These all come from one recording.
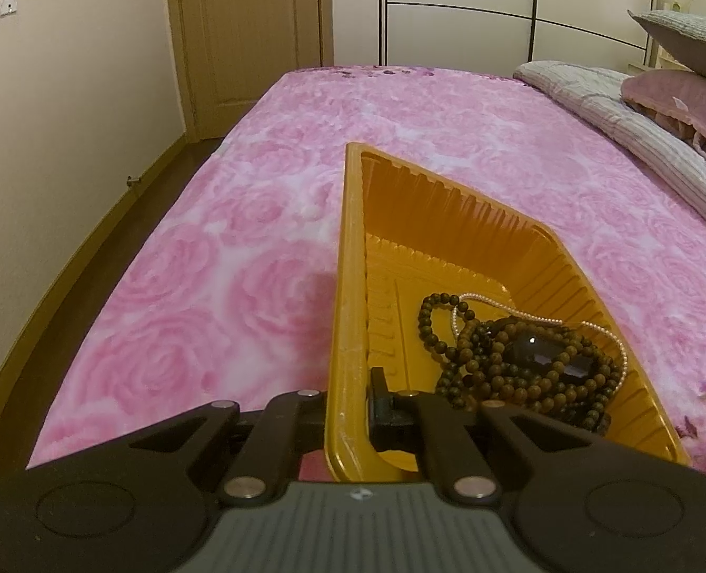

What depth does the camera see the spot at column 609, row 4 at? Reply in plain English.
About 148.9cm.
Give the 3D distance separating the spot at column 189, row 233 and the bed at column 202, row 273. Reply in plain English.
I get 7.2cm.
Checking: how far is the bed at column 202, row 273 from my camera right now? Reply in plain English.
32.5cm from the camera.
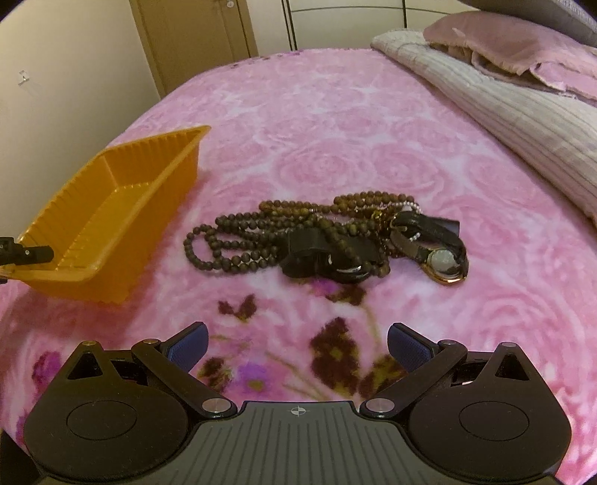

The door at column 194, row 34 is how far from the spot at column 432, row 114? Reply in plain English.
Roughly 203.9cm.
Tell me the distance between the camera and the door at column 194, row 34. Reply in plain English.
That's 146.6cm.
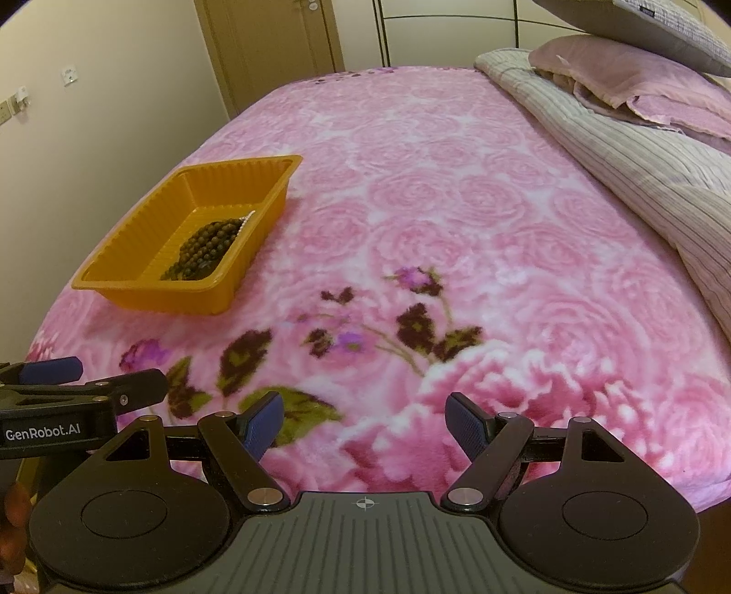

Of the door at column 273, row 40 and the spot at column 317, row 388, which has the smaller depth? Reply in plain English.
The spot at column 317, row 388 is the nearer one.
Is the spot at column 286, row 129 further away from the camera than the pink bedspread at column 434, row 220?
Yes
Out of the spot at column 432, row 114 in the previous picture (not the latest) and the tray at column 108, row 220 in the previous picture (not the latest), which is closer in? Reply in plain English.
The closer one is the tray at column 108, row 220 in the previous picture (not the latest).
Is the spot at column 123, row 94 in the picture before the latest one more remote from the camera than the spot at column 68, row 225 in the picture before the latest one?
Yes
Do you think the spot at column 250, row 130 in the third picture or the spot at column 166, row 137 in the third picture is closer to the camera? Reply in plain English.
the spot at column 250, row 130 in the third picture
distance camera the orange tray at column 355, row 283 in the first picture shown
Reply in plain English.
Close to 15.2cm.
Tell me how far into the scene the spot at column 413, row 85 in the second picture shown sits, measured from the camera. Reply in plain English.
The camera is 53.4cm from the spot at column 413, row 85 in the second picture shown.
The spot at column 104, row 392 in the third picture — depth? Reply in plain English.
Close to 11.2cm.
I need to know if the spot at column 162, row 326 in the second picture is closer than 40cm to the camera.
Yes
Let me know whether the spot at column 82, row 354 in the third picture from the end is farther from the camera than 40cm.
No
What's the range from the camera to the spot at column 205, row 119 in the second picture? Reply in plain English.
Roughly 51.4cm from the viewpoint.
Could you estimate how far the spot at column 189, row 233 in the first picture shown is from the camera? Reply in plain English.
Approximately 37.2cm.
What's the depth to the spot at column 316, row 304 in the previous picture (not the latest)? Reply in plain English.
Roughly 18.8cm.
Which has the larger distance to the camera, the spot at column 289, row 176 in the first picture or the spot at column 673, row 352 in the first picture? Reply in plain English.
Farther: the spot at column 289, row 176 in the first picture
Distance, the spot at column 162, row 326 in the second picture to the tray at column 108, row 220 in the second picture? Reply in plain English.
It comes to 21.1cm.
